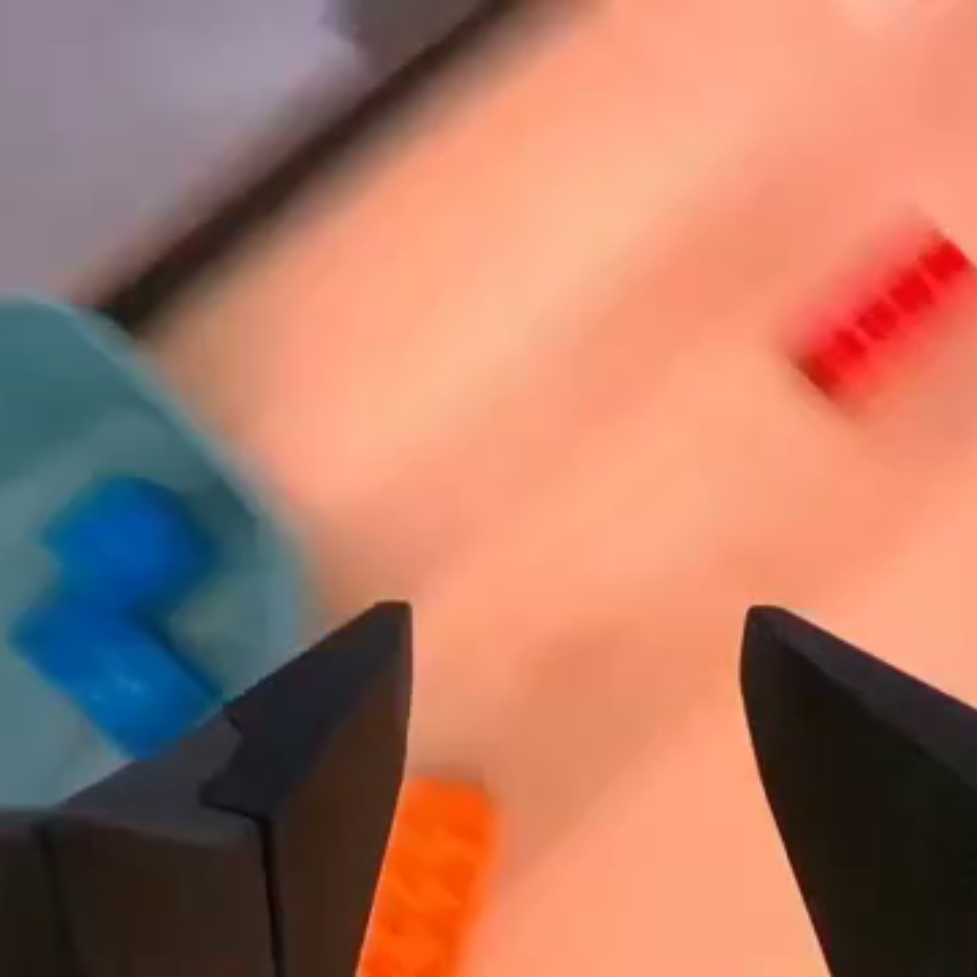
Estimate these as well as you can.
camera fixed. does the small blue block at (118, 668) move left or right to get centred horizontally?
A. right
B. left
A

is the orange block at (443, 845) right of the gripper?
A. Yes
B. No
B

The small blue block at (118, 668) stays where it is. Does the orange block at (443, 845) need to move up or down in the image to get there?
A. down
B. up
B

